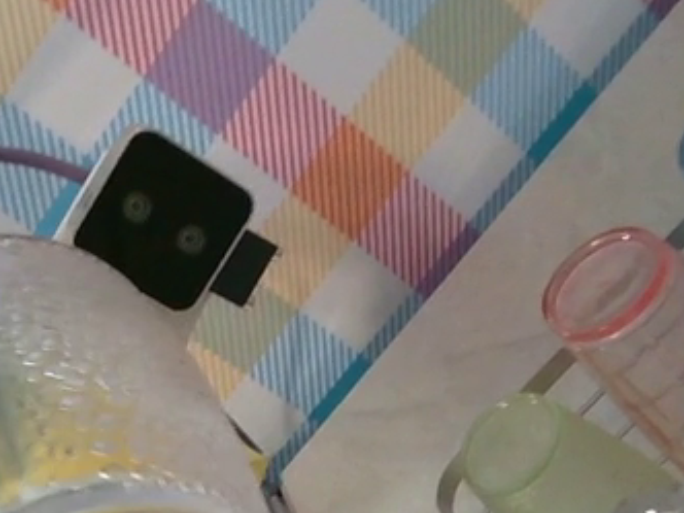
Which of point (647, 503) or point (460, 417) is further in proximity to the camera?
point (460, 417)

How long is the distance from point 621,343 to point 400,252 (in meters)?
0.491

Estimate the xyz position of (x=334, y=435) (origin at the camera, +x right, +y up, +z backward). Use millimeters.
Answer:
(-7, -175, -785)

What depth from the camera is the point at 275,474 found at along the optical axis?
865 mm

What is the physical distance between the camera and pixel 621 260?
1.284 feet

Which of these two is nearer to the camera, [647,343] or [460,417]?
[647,343]

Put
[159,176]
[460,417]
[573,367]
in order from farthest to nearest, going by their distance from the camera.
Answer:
1. [460,417]
2. [573,367]
3. [159,176]

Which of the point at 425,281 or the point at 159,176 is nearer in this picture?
the point at 159,176

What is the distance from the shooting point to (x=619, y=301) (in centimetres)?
37.7

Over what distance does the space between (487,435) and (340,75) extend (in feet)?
1.479

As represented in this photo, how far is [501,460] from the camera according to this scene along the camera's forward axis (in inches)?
15.99

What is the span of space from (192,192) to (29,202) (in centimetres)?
54.9

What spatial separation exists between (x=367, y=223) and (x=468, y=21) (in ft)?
0.684

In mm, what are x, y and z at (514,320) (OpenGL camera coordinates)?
(139, -54, -696)

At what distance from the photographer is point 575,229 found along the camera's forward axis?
71.1 cm

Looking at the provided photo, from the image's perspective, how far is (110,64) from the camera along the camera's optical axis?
0.712 meters

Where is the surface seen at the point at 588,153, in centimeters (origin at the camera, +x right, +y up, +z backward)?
(21.1, 8.7, -76.3)

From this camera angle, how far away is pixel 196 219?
22.6 cm

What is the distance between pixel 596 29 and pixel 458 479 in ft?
1.569

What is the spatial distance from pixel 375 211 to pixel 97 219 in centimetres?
62.4

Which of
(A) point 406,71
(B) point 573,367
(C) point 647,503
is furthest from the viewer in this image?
(A) point 406,71

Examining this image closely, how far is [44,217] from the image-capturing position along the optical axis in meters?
0.724

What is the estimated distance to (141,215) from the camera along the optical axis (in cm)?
22.1
